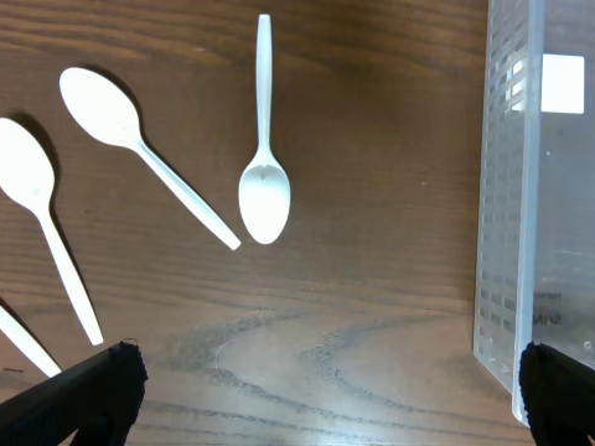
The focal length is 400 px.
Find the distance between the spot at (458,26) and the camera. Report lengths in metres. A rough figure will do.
Approx. 0.30 metres
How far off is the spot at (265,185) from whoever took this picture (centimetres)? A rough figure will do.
Approx. 29 centimetres
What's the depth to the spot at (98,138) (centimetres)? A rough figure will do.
Approx. 30 centimetres
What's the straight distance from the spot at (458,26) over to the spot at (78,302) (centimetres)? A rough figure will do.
Approx. 35 centimetres
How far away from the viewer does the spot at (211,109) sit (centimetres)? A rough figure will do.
Approx. 30 centimetres
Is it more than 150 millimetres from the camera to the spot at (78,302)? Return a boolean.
True
